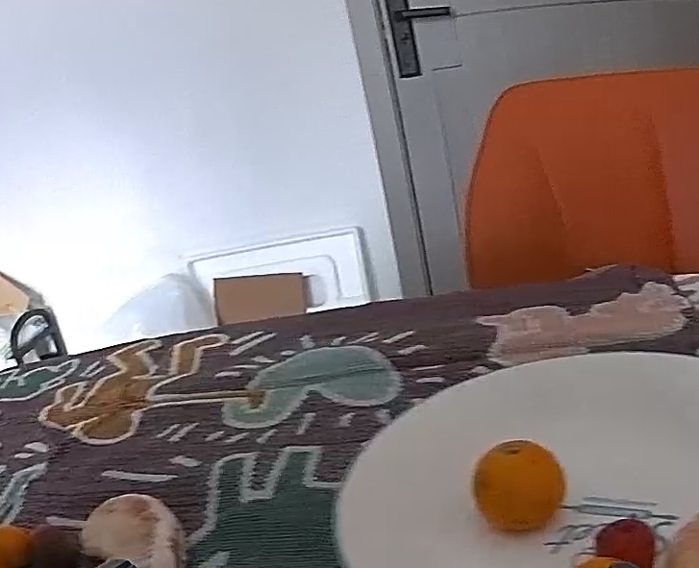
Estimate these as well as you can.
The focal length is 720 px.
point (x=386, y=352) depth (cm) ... 46.8
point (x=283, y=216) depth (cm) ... 182.8
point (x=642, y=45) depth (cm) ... 157.8
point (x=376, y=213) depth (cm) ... 179.3
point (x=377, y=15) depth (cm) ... 164.4
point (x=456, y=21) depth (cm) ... 162.6
